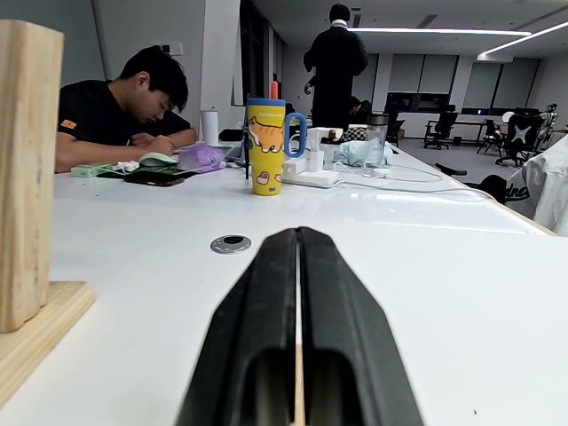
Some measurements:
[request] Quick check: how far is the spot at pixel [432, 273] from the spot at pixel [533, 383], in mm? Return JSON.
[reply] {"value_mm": 149}
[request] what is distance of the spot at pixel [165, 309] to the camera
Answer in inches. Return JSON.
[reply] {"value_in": 10.3}
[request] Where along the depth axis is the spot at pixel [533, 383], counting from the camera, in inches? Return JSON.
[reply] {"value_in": 7.8}
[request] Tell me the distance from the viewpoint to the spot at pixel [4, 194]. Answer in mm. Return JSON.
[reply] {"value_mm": 175}
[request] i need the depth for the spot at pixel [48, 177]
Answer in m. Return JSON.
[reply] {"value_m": 0.196}
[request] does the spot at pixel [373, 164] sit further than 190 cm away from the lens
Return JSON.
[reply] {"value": false}
